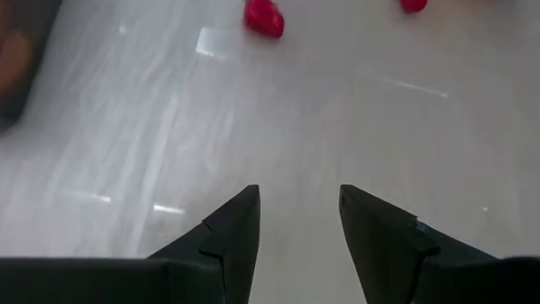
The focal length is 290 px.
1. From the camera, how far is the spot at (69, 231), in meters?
Looks like 0.195 meters.
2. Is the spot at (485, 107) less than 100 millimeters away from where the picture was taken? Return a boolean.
false
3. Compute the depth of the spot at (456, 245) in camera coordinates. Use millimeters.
Depth: 62 millimeters.
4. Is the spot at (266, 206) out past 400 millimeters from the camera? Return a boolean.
false
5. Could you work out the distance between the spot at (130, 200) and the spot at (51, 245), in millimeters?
Close to 55 millimeters.
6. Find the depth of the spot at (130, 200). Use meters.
It's roughly 0.207 meters from the lens.
